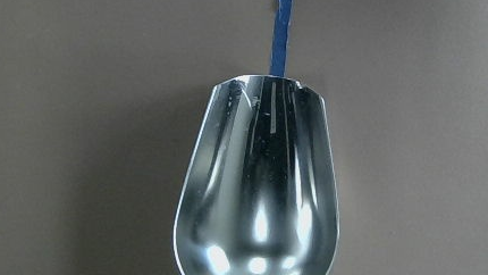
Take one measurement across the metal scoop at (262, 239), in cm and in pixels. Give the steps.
True size ≈ 9.7 cm
Endpoints: (174, 239), (336, 239)
Size in pixels = 336 - 174 = 162 px
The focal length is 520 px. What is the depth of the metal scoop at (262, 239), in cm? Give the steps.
Depth = focal length × true size / size in pixels = 520 × 9.7 / 162 = 31.1 cm
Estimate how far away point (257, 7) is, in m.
0.348
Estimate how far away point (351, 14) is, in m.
0.350
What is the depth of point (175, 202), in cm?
34.8
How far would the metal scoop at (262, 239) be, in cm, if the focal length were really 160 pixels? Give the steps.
Depth = focal length × true size / size in pixels = 160 × 9.7 / 162 = 9.6 cm
